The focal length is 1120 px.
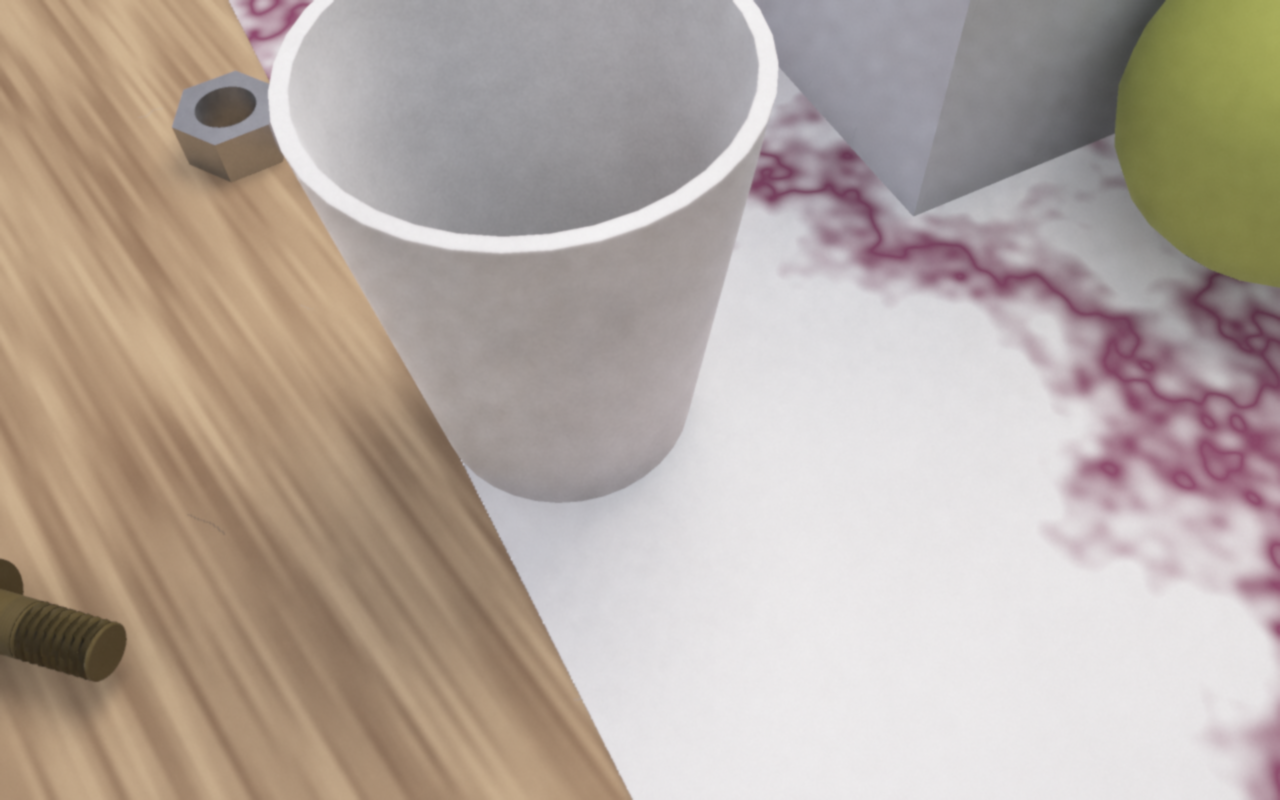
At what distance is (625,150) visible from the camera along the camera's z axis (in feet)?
0.77

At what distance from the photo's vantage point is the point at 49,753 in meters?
0.21

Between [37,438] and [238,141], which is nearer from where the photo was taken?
[37,438]

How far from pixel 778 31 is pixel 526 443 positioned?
16.2 centimetres

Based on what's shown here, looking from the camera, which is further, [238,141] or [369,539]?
[238,141]

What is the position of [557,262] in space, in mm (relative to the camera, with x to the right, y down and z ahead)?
(-12, -20, 161)

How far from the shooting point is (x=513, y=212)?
0.814ft

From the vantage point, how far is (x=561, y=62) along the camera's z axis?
0.731 ft

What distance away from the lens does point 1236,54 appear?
8.96 inches

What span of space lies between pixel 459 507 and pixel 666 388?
5.9 centimetres

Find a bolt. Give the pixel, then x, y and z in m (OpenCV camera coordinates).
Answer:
(56,633), at (-0.110, 0.044, 0.210)

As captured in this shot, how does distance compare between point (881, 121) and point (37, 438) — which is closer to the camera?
point (37, 438)

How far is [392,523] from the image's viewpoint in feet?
0.79

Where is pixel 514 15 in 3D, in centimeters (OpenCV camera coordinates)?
(-2.4, -7.4, 21.5)

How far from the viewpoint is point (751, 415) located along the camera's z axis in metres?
0.25

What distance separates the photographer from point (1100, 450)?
0.25 metres

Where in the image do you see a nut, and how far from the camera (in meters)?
(231, 143), 0.292 meters

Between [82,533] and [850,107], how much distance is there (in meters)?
0.21

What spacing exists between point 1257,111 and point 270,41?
0.864ft
